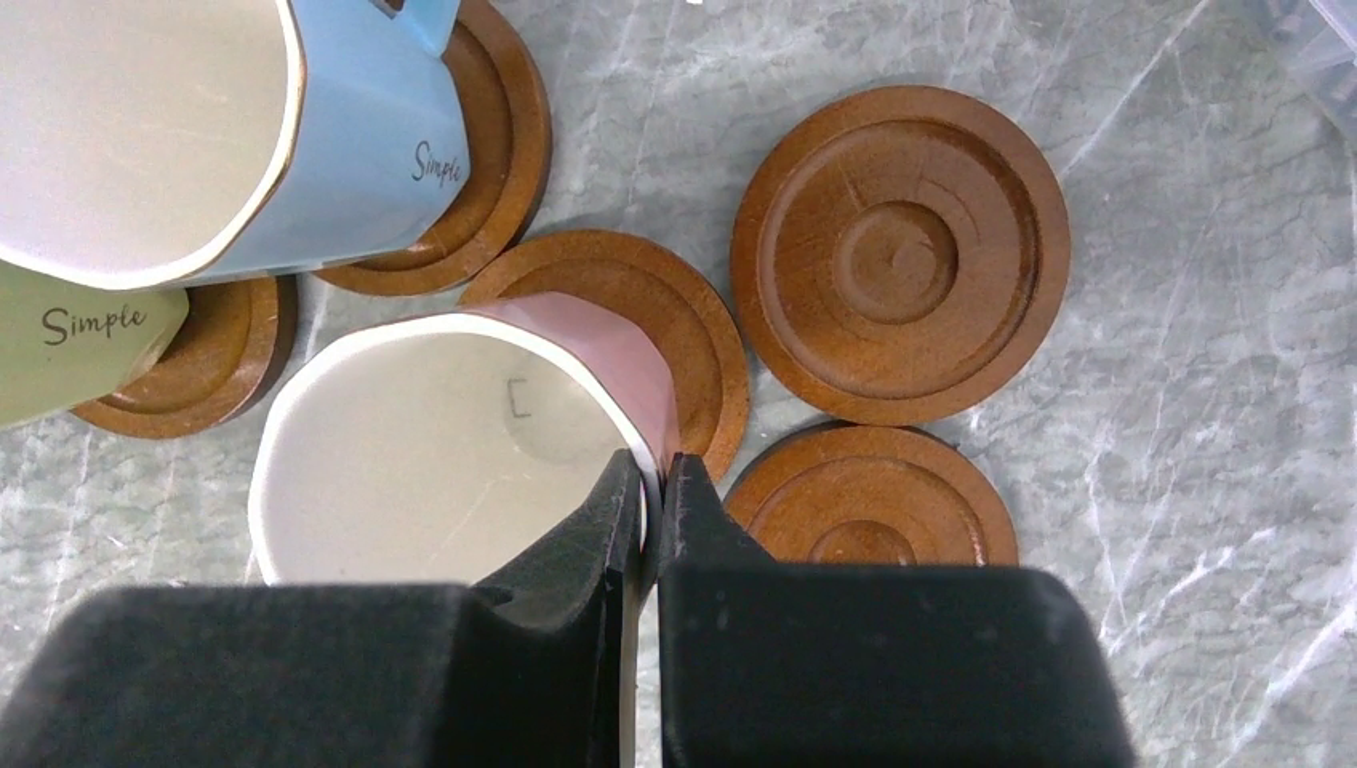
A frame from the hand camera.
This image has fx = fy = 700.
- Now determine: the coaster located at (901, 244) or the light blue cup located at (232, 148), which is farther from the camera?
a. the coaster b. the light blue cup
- a
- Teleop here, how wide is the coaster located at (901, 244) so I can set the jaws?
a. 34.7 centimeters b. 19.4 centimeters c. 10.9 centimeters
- c
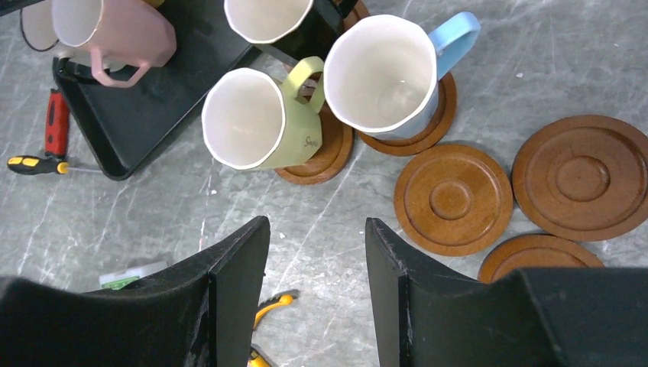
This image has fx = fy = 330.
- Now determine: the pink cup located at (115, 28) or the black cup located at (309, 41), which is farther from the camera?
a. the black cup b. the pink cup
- b
